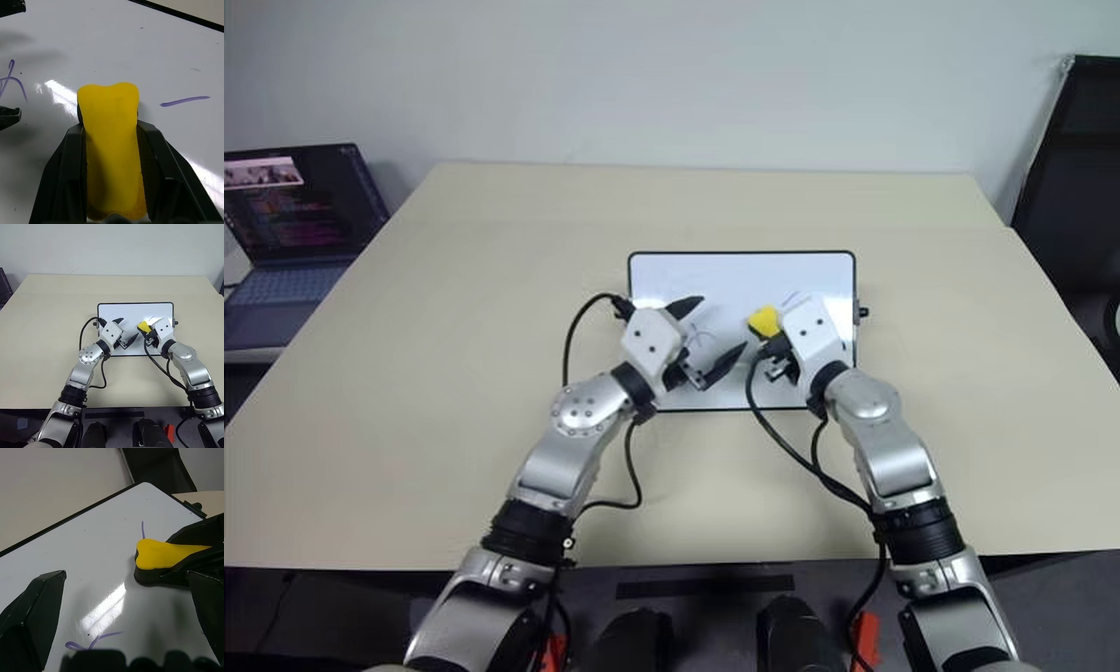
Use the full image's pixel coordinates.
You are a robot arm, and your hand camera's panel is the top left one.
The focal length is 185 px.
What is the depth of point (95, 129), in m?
0.092
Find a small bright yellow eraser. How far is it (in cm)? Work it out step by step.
Position in the image: (111, 140)
Endpoints: (107, 86), (116, 213)
Apparent span = sqrt((116 - 107)^2 + (213 - 86)^2) = 127 px
True span ≈ 6.4 cm
Depth = focal length * true span / apparent span = 185 * 6.4 / 127 = 9.3 cm
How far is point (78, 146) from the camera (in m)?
0.075
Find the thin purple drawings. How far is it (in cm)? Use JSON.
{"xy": [5, 84], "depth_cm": 14.6}
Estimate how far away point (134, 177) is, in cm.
8.4
